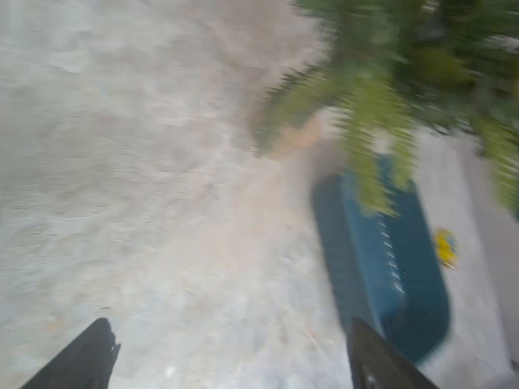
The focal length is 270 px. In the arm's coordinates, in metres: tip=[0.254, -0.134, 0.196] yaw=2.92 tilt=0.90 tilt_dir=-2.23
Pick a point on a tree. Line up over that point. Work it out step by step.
Tree: at (399, 24)
Spot straight below the gripper: (137, 289)
Gap right in the picture ≈ 0.102 m
Gap up in the picture ≈ 0.150 m
Picture right, in the arm's axes = (cos(yaw), sin(yaw)) = (cos(2.92), sin(2.92)) = (-0.976, 0.220)
Picture up, in the arm's axes = (-sin(yaw), cos(yaw)) = (-0.220, -0.976)
Move = gap right × picture right + gap up × picture up = 0.102 × (-0.976, 0.220) + 0.150 × (-0.220, -0.976) = (-0.133, -0.124) m
Target = tip + move = (0.254, -0.134) + (-0.133, -0.124) = (0.121, -0.258) m
Length of the move = √((-0.133)² + (-0.124)²) = 0.182 m
Lined up before moving (within 0.02 m)? 0.182 ≥ 0.02, so no
